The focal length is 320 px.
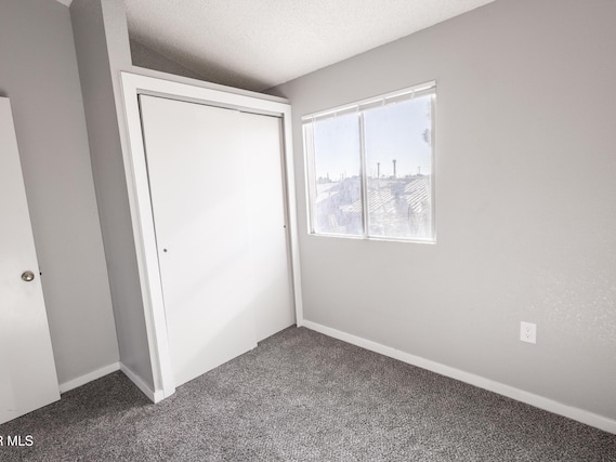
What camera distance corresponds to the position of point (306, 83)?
2.74 meters

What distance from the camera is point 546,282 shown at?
1.80 m

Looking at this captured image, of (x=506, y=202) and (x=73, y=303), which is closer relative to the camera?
(x=506, y=202)

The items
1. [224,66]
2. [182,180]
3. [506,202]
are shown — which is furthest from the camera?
[224,66]

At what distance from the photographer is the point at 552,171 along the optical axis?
1.70 m

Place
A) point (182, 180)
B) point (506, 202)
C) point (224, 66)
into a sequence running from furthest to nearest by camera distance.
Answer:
point (224, 66)
point (182, 180)
point (506, 202)

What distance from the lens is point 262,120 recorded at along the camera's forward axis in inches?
110

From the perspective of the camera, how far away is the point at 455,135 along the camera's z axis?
201 cm

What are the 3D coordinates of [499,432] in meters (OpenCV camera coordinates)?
(1.02, 1.07, 1.72)

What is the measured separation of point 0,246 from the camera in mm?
1940

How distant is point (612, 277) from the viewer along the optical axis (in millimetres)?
1609

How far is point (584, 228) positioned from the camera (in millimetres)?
1651

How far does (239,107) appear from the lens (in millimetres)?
2563

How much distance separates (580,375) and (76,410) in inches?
119

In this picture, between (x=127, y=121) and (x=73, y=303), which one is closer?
(x=127, y=121)

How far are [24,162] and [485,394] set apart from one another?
10.9 feet

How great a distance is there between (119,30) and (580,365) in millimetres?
3199

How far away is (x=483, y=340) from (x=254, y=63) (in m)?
2.63

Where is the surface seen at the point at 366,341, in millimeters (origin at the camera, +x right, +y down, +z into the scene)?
(487, 922, 2678)

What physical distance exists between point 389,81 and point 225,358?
243cm

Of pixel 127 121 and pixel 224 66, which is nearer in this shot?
pixel 127 121

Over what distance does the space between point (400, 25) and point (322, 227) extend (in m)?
1.62

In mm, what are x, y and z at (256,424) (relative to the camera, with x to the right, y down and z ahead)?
(-306, 1136, 1874)
